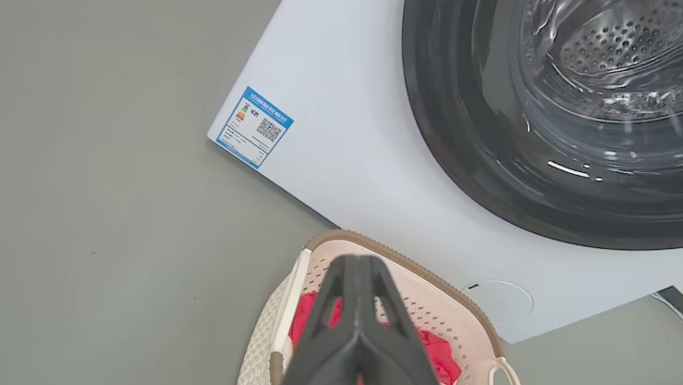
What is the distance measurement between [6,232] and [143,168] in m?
0.168

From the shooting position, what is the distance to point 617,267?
0.588 m

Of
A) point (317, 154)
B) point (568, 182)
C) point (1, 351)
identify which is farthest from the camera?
point (317, 154)

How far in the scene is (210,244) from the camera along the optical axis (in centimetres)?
58.7

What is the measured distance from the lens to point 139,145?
609 millimetres

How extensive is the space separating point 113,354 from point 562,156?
53.0cm

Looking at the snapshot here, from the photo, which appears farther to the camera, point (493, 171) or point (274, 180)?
point (274, 180)

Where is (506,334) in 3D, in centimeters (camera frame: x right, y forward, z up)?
(28.3, 76.3, -24.6)

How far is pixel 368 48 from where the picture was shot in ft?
1.591

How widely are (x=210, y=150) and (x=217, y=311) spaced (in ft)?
0.780

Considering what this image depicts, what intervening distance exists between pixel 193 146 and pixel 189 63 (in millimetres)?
164

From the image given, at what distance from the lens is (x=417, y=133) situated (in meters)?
0.537

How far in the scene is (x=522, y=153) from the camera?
504 mm

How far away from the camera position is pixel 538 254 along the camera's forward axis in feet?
2.012

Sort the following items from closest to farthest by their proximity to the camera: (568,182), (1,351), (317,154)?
(1,351), (568,182), (317,154)

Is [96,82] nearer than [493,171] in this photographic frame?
No

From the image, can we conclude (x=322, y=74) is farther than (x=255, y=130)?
No

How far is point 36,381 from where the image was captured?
421mm

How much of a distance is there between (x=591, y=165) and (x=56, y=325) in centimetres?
59.6

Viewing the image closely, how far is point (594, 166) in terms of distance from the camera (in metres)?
0.504

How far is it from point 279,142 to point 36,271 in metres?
0.310

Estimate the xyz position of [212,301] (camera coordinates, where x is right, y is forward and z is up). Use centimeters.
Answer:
(-15.7, 55.1, -13.2)

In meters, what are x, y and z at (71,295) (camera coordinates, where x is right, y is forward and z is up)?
(-0.280, 0.474, -0.107)
